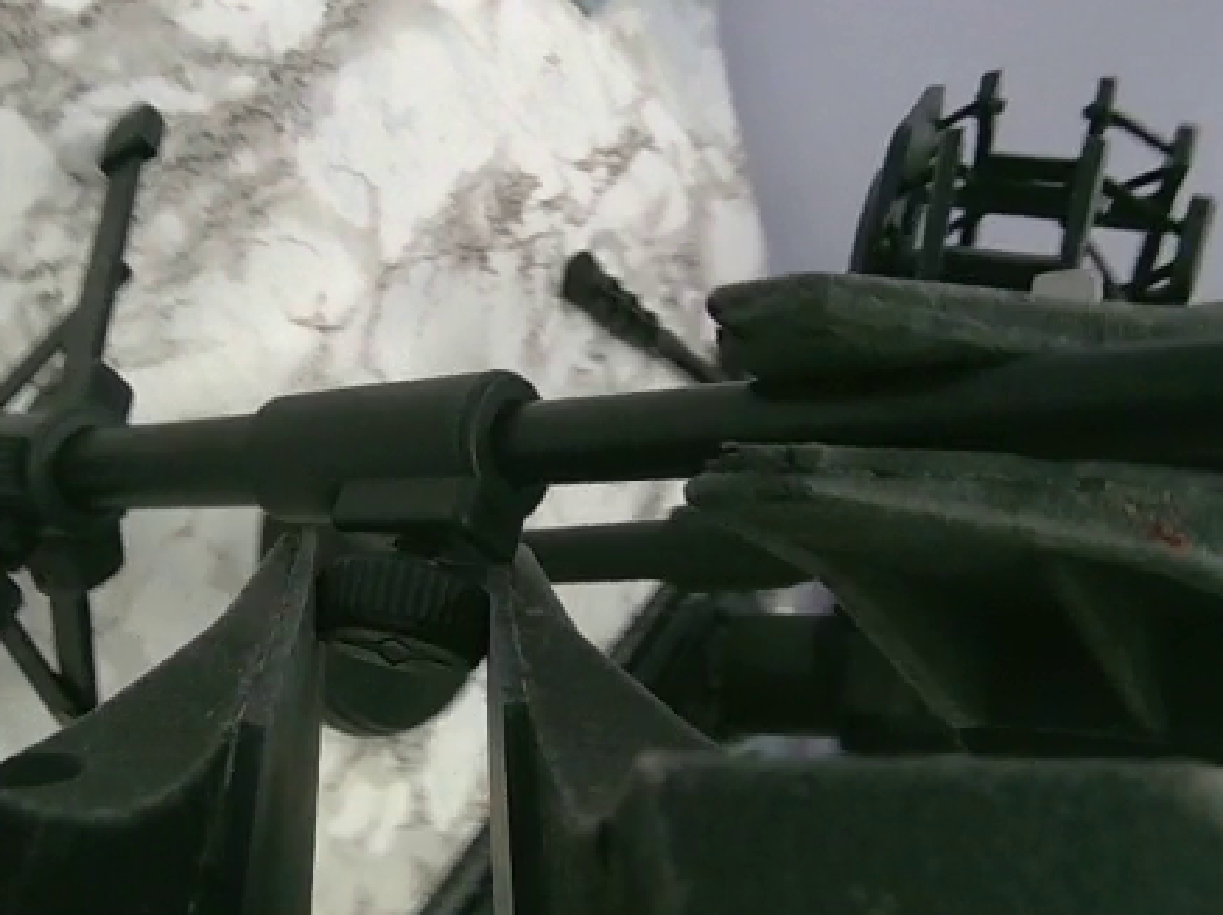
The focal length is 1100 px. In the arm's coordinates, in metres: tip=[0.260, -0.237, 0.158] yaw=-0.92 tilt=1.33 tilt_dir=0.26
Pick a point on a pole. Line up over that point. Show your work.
Pole: pixel (401, 440)
Where the gripper would land: (414, 565)
Gap right in the picture ≈ -0.015 m
Gap up in the picture ≈ 0.014 m
Picture right, in the arm's axes = (cos(yaw), sin(yaw)) = (cos(-0.92), sin(-0.92)) = (0.606, -0.796)
Picture up, in the arm's axes = (-sin(yaw), cos(yaw)) = (0.796, 0.606)
Move = gap right × picture right + gap up × picture up = -0.015 × (0.606, -0.796) + 0.014 × (0.796, 0.606) = (0.002, 0.020) m
New position = tip + move = (0.260, -0.237) + (0.002, 0.020) = (0.262, -0.217) m
Length of the move = √(0.002² + 0.020²) = 0.02010 m
Lined up before the move (within 0.02 m)? 0.02010 ≥ 0.02, so no
